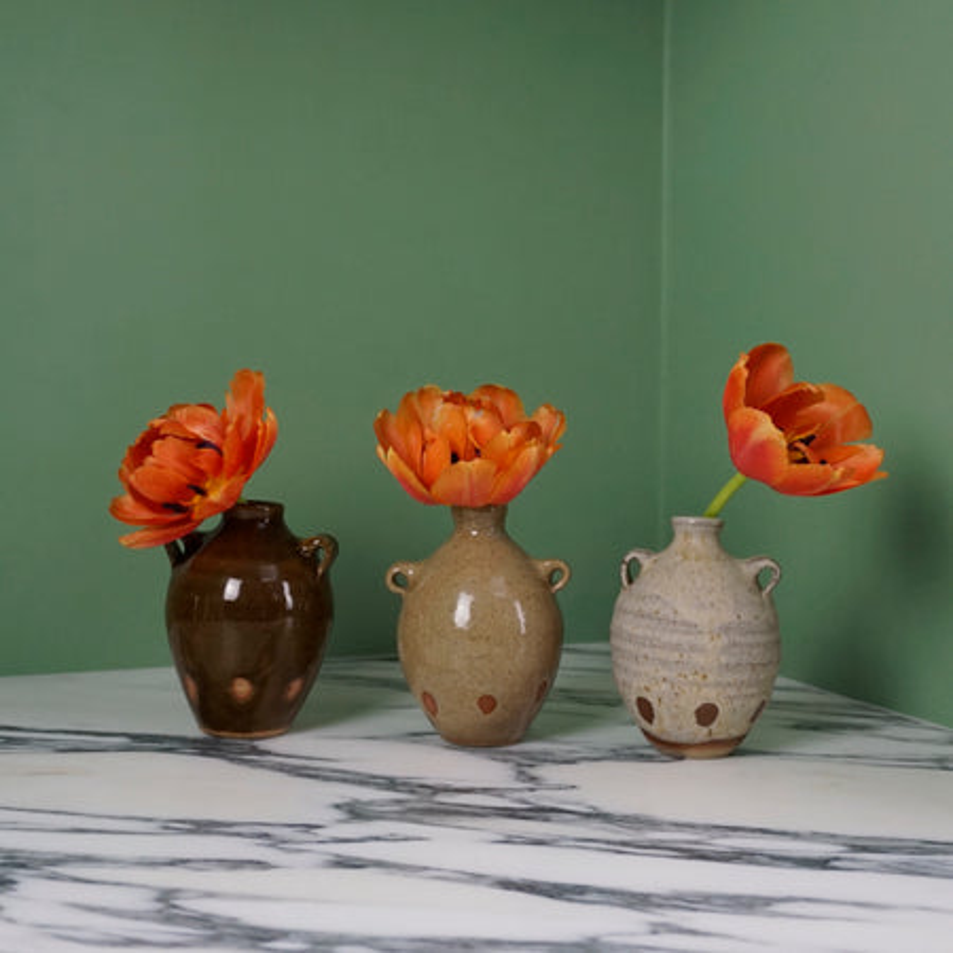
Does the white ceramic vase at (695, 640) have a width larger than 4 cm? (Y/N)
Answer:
Y
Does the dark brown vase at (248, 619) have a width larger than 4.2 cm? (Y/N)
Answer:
Y
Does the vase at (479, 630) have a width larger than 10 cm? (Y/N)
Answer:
N
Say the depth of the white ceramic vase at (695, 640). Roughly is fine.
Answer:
Roughly 86 cm from the viewpoint.
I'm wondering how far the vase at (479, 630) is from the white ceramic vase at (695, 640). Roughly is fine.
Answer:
Around 10 cm, point to point.
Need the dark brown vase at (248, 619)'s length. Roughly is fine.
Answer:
Approximately 11 cm.
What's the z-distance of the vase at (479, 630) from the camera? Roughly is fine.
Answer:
Close to 88 cm.
